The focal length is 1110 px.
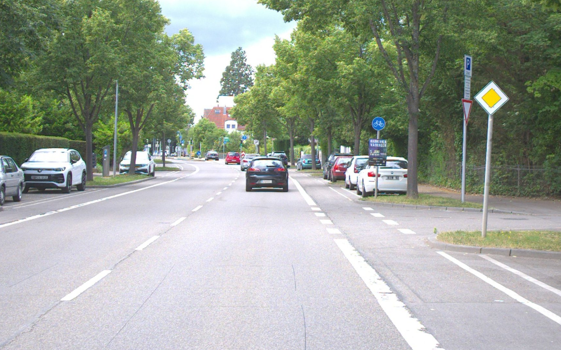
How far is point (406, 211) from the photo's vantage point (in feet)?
99.0

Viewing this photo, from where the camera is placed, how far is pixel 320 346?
8898 millimetres

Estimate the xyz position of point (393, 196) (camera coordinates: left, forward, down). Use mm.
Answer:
(-3706, 36419, 715)

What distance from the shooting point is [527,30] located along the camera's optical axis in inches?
1437

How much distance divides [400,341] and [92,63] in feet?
131

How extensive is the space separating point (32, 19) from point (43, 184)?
14.3 m

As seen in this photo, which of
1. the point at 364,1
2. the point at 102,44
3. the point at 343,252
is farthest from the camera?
the point at 102,44

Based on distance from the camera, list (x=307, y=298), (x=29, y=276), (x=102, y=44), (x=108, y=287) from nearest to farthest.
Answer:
(x=307, y=298)
(x=108, y=287)
(x=29, y=276)
(x=102, y=44)

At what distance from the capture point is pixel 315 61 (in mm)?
53040

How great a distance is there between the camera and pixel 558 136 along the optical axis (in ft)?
118

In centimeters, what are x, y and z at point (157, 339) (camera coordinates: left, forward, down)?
(101, 912, 134)

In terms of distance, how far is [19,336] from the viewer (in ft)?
30.6

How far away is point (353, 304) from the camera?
11.4m

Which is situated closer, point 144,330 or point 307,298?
point 144,330

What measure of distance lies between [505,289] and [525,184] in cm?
2524

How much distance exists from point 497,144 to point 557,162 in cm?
533

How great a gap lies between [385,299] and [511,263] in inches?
178

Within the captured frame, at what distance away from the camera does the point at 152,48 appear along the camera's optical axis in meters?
47.5

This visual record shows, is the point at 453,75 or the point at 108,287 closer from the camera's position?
the point at 108,287

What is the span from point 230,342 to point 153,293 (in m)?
3.28

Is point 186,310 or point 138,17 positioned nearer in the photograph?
point 186,310

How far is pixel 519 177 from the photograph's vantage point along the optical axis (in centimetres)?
3748

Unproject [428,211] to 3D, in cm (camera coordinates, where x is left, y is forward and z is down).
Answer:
(-396, 2967, 97)
